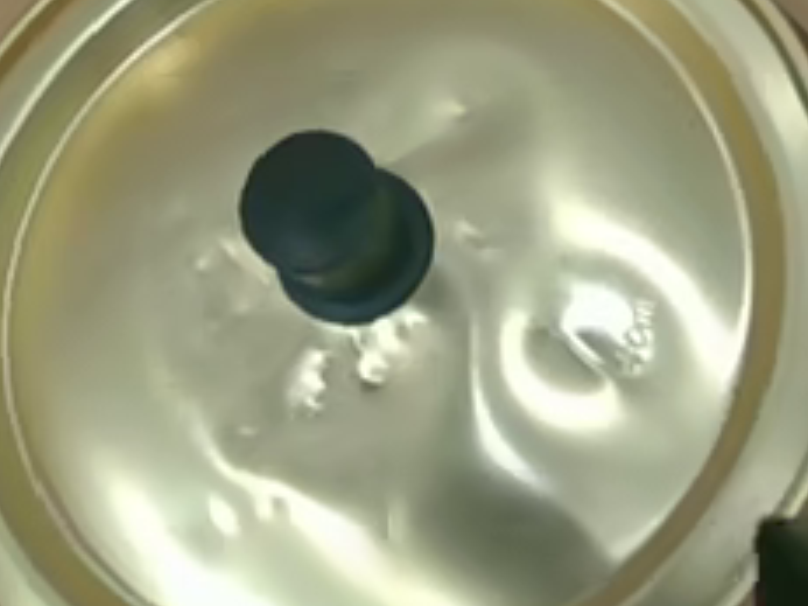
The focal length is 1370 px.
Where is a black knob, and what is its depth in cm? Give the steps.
Pixel: (334, 218)
Opposite edges: (262, 154), (408, 300)
Apparent span = sqrt((408 - 262)**2 + (300 - 154)**2) = 206 px
Actual span ~ 3.4 cm
Distance = focal length * actual span / apparent span = 1370 * 3.4 / 206 = 22.6 cm
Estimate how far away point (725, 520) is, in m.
0.209
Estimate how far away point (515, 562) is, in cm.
21.5
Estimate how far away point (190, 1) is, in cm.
26.2
